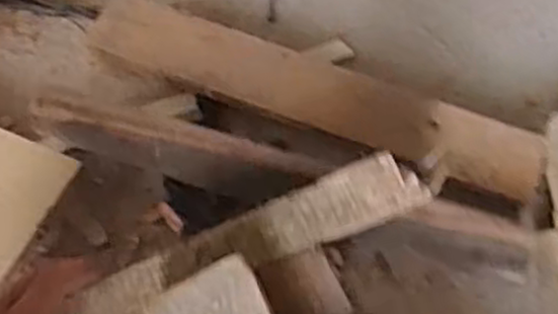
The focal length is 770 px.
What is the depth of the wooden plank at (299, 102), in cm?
61.6
